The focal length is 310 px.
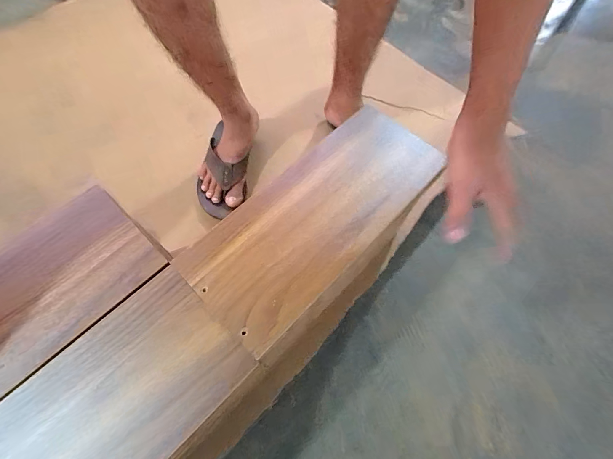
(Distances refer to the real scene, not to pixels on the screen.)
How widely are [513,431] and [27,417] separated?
0.789 meters

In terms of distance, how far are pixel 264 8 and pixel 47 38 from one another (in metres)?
0.687

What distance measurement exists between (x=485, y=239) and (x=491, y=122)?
1.923ft

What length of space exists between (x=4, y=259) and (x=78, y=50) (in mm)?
863

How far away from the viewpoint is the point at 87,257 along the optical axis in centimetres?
35.1

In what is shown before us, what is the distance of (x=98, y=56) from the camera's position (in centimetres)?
93.9

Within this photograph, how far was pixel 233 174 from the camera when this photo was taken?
64.3 centimetres

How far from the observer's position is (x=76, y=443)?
0.912 ft

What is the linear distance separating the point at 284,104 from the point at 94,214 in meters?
1.015

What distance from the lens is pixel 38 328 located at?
1.046ft

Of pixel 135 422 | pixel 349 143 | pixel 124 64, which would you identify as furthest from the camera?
pixel 124 64

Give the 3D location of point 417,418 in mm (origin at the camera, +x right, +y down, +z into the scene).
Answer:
(223, 381, 633)

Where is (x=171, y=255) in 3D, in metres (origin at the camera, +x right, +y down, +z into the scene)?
(-0.152, 0.030, 0.355)

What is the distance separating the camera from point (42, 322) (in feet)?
1.051

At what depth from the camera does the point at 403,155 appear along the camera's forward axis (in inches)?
16.69

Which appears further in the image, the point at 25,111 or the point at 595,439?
the point at 25,111

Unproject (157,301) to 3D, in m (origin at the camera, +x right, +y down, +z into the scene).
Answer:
(-0.159, 0.077, 0.336)

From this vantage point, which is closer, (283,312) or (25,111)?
(283,312)

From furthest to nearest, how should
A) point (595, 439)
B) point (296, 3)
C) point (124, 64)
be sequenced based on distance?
point (296, 3)
point (124, 64)
point (595, 439)

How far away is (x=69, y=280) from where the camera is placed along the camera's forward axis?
33.9 cm

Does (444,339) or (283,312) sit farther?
(444,339)

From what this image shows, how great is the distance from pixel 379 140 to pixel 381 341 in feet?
1.517

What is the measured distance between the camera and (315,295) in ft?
1.115
